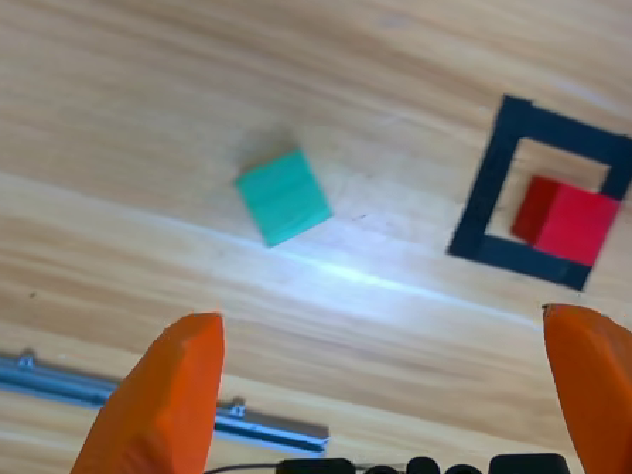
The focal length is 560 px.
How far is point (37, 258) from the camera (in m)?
0.333
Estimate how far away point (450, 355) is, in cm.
38.3
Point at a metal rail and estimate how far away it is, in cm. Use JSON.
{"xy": [23, 375], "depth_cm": 34.2}
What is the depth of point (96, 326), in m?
0.350
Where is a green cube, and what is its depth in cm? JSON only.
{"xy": [284, 198], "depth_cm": 29.8}
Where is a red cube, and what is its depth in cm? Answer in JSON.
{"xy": [564, 220], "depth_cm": 31.8}
